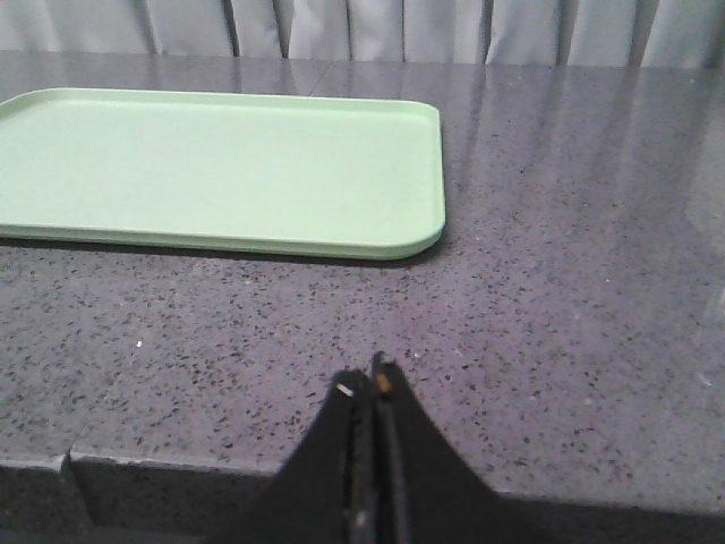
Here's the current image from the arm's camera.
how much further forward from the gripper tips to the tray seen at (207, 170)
approximately 28 centimeters
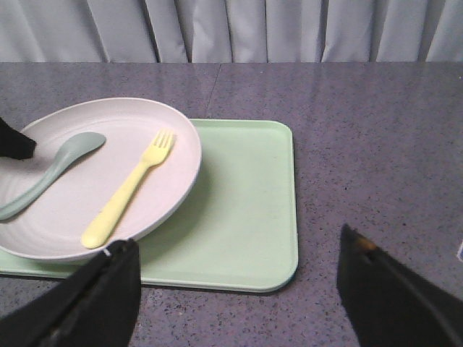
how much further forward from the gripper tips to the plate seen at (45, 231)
approximately 22 centimeters
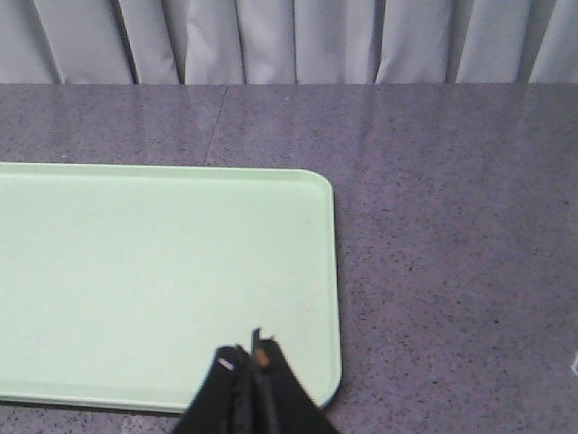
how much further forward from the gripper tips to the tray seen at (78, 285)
approximately 26 centimeters
